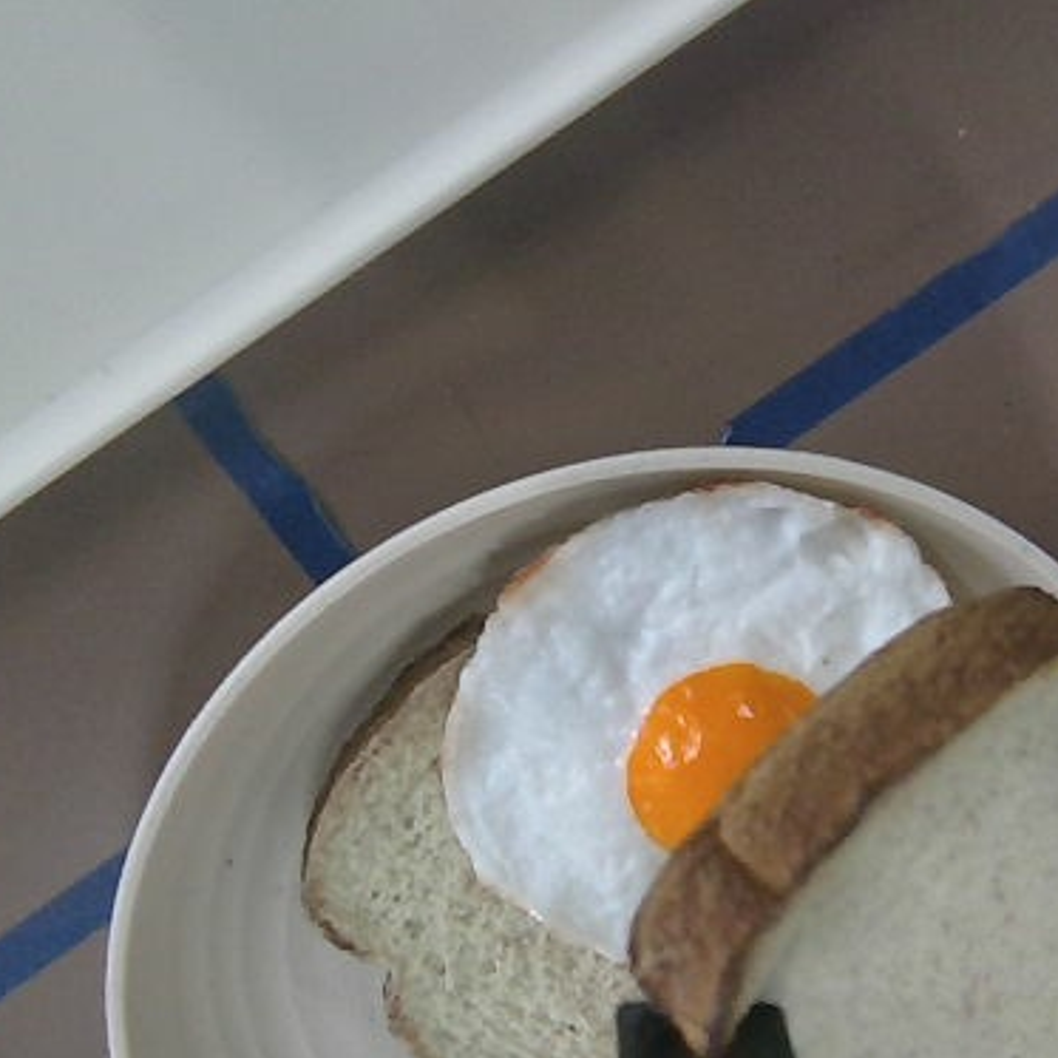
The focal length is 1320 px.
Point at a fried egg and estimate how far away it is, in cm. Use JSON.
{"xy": [636, 667], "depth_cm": 21.5}
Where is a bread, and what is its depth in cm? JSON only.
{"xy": [503, 1005], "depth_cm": 23.8}
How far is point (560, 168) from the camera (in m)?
0.22
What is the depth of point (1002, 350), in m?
0.23
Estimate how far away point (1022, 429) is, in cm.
24.0
